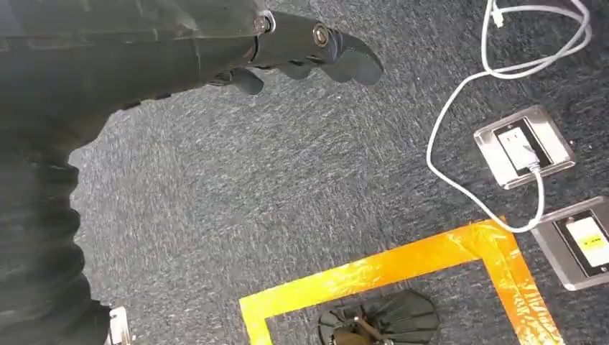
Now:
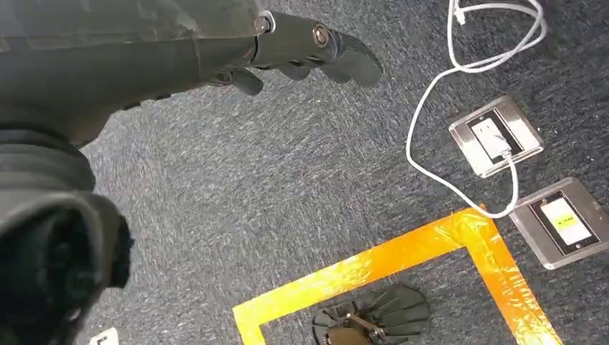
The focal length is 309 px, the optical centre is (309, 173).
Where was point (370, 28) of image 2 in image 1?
[397, 24]
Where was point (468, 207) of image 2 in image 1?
[488, 218]
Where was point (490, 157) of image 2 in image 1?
[515, 168]
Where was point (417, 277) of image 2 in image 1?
[428, 285]
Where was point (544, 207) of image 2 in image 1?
[569, 225]
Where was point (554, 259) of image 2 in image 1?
[576, 280]
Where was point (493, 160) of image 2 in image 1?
[519, 172]
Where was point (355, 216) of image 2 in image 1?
[369, 218]
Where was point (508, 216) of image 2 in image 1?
[530, 232]
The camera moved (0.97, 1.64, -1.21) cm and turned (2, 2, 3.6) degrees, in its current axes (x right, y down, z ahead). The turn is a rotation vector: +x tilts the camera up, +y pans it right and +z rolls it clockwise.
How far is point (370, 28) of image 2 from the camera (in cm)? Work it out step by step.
Same point in image 1: (397, 24)
Lens distortion: small
Without the rotation = (397, 24) rotated by (-2, -2, -3.6) degrees = (375, 34)
Parallax in y = 34 - 28 = 6 px, too small to triangulate
Estimated depth ~ 61.8 cm
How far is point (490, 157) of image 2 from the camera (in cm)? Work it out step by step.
Same point in image 1: (515, 168)
Lens distortion: small
Without the rotation = (515, 168) rotated by (-2, -2, -3.6) degrees = (499, 166)
Parallax in x = 499 - 490 = 9 px, too small to triangulate
Estimated depth ~ 50.0 cm
